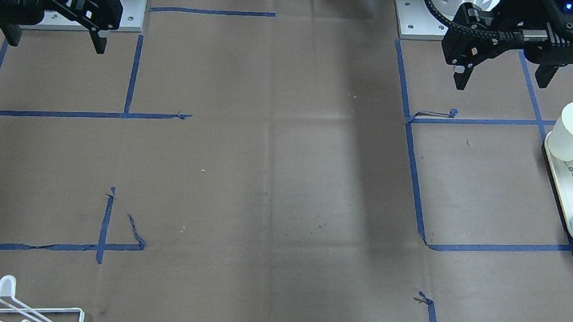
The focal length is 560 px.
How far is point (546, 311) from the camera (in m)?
0.83
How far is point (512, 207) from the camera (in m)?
0.91
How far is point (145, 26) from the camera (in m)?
1.06
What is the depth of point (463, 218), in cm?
89.5
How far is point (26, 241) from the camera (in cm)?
84.0
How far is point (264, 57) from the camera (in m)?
1.04
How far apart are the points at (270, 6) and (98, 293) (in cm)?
62.1
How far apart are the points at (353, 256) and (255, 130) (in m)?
0.28
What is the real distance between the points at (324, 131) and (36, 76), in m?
0.52
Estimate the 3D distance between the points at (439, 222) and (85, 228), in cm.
55.2
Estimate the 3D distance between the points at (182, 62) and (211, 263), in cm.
40.0
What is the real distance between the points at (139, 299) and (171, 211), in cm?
14.1
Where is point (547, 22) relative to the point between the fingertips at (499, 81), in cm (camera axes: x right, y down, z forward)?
0.1, -3.3, -12.3
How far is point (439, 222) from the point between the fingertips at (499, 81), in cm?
33.5
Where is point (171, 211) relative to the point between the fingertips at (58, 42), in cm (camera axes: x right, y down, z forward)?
5.7, 20.9, 25.9
